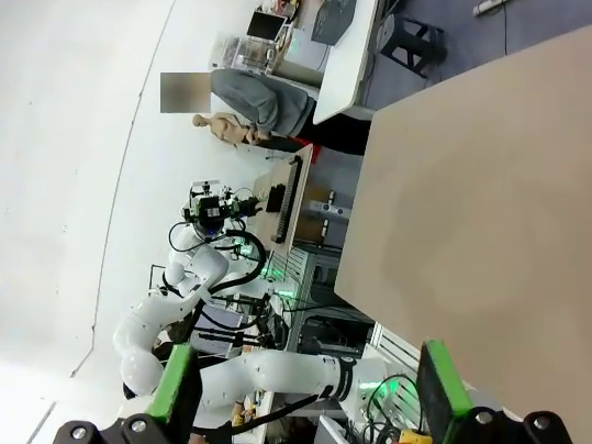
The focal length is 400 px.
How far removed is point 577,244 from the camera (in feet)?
1.424

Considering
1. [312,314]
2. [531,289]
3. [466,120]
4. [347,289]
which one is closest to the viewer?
[531,289]

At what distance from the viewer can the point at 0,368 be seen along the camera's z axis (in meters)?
3.229

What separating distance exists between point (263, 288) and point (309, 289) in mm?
248

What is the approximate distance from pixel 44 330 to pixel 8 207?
1.687m

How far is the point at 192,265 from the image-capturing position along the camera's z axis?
1102mm

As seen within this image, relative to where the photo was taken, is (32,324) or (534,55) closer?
(534,55)

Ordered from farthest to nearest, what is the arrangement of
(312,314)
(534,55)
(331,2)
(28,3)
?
(28,3), (312,314), (331,2), (534,55)

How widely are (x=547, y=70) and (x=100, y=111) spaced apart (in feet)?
16.840

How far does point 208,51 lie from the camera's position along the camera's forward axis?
4961mm

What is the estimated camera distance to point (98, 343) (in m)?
4.622

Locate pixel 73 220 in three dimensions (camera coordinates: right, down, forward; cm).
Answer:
(-282.6, -4.3, 453.0)

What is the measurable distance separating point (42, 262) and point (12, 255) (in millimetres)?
458

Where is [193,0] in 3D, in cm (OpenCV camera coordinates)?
(-141.7, -310.1, 487.1)

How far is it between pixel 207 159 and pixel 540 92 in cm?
476.2

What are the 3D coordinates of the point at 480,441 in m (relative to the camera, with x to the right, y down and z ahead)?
(0.045, 0.053, 0.080)

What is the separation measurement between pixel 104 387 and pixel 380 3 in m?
4.259

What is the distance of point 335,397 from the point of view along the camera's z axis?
1.013m

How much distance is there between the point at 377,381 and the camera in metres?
1.013

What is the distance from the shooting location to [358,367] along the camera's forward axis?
102.8 centimetres

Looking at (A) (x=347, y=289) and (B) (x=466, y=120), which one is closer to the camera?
(B) (x=466, y=120)

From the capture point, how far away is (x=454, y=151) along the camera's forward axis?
0.772 meters

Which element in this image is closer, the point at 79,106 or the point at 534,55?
the point at 534,55
